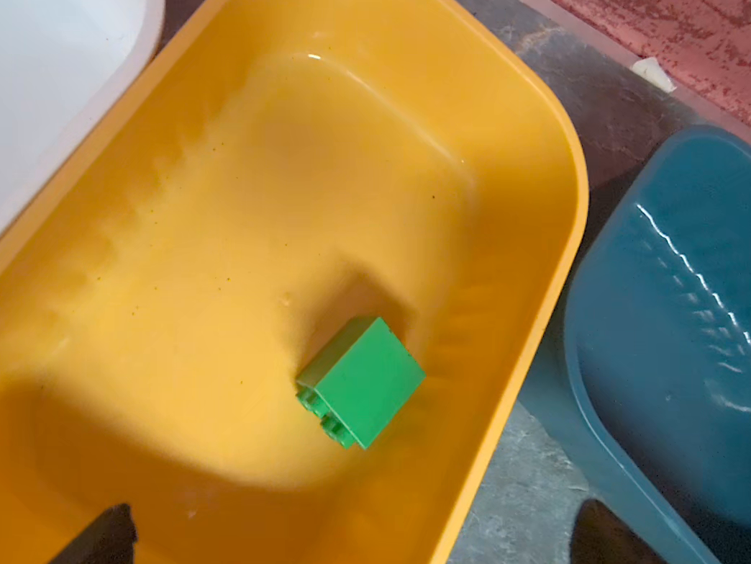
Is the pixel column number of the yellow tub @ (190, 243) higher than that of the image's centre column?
No
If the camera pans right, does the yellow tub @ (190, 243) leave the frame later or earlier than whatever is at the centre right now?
Earlier
